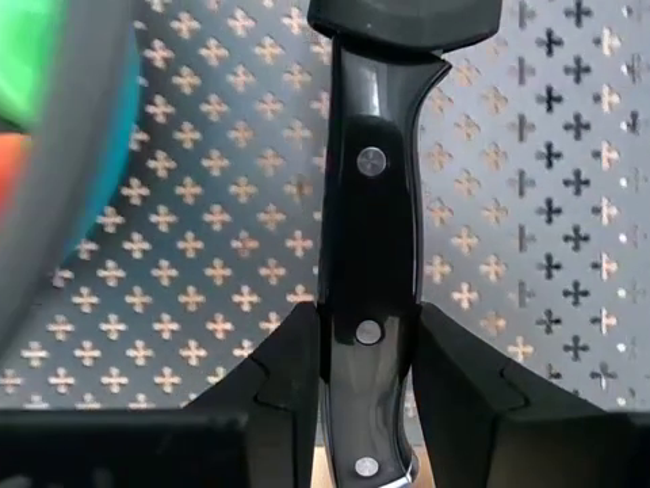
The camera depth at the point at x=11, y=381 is 13 centimeters.
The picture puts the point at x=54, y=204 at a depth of 10 centimeters.
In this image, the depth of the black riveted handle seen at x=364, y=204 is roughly 9 centimeters.
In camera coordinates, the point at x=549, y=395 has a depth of 6 centimeters.
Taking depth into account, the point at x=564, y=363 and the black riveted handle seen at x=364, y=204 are 9 centimeters apart.
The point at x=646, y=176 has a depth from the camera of 13 centimeters.
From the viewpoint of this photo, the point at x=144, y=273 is 13 centimeters away.
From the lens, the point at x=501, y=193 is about 13 centimeters away.
